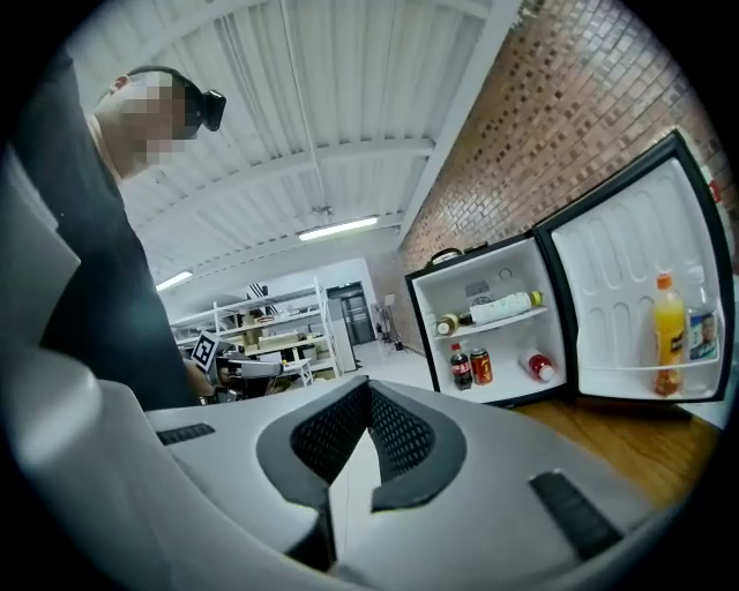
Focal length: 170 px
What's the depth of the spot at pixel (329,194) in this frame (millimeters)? 2417
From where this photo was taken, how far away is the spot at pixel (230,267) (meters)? 3.301
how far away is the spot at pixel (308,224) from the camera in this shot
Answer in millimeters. 2994
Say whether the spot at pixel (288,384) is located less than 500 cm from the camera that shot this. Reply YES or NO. YES
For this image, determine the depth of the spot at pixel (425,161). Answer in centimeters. 209.6
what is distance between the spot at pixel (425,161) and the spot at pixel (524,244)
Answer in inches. 95.5
